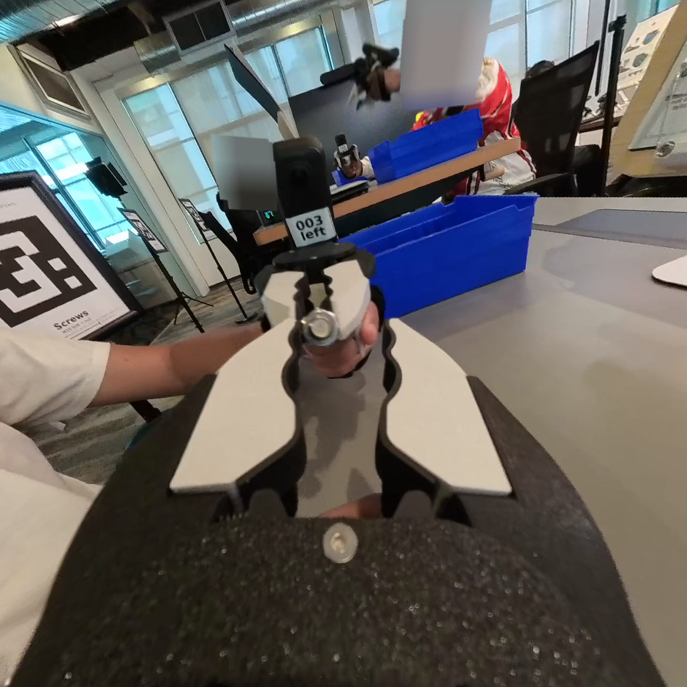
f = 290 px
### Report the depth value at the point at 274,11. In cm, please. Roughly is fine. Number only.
327

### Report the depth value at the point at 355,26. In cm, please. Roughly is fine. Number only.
374

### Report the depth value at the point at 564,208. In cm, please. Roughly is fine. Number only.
62

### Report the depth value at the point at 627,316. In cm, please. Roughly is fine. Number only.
29

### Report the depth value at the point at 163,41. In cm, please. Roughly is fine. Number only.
321

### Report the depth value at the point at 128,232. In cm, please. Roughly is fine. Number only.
409

